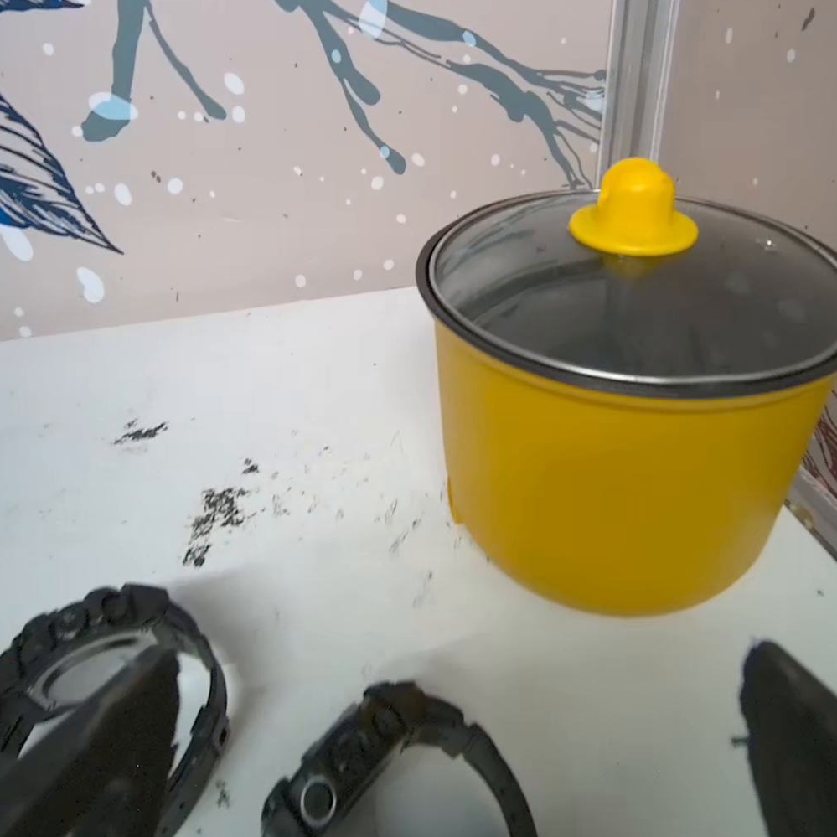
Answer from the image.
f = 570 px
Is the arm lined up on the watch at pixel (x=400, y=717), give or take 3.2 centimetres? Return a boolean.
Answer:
false
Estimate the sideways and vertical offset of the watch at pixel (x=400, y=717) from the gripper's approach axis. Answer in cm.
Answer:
Go 1.8 centimetres to the left and 7.5 centimetres down.
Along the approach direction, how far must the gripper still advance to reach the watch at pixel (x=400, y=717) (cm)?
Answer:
About 4.0 centimetres, forward only.
